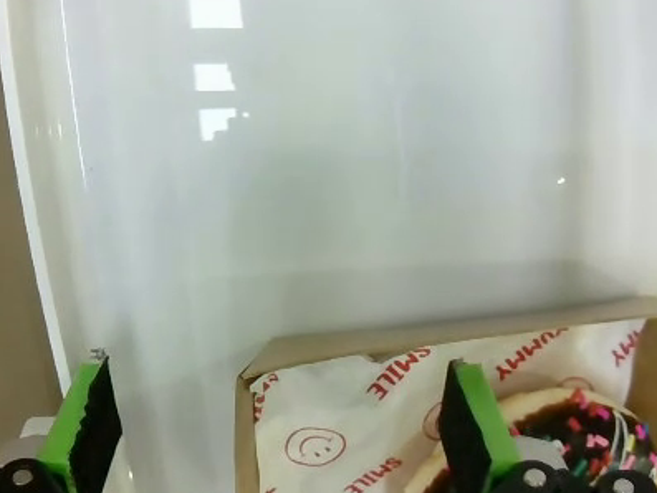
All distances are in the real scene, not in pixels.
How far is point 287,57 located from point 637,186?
111 mm

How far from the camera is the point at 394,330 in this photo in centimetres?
16.8

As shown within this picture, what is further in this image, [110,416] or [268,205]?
[268,205]

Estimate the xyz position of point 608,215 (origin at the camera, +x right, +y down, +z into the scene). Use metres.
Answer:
(0.085, -0.008, 0.168)

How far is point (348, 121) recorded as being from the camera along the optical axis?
0.491ft

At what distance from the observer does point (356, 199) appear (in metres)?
0.16

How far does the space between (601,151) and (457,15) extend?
58mm

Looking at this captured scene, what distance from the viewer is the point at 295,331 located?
0.17 m

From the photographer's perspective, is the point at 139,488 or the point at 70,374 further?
the point at 139,488

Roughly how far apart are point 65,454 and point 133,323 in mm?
59

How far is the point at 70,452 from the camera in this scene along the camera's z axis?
102mm

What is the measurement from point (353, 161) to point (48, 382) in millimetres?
114

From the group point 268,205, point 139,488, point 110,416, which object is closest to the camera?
point 110,416

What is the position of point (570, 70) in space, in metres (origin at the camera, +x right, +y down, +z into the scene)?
(0.068, -0.048, 0.154)

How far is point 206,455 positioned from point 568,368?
0.12m

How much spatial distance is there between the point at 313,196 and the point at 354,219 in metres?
0.01

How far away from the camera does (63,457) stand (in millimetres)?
100

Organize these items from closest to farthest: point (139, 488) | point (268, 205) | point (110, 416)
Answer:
point (110, 416) < point (268, 205) < point (139, 488)

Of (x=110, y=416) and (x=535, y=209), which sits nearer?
(x=110, y=416)

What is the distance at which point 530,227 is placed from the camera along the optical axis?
6.53 inches

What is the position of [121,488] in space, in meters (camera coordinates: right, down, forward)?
(-0.063, 0.077, 0.170)

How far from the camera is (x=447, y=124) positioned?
0.15m

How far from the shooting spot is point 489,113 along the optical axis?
154 mm
